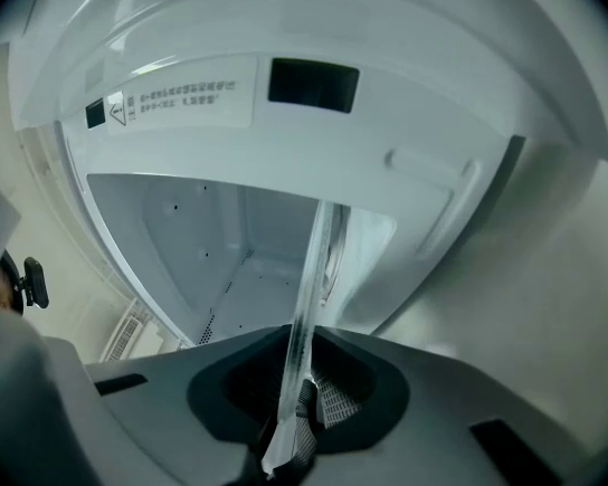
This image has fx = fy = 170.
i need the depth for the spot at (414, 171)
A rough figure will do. Around 4 cm.
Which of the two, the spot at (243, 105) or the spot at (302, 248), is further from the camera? the spot at (302, 248)
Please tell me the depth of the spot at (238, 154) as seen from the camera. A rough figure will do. 5 cm.
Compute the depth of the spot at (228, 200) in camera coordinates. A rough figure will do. Somewhere near 29 cm.
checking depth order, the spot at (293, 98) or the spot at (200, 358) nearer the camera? The spot at (293, 98), I think.
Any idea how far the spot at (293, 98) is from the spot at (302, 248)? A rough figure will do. Close to 38 cm.
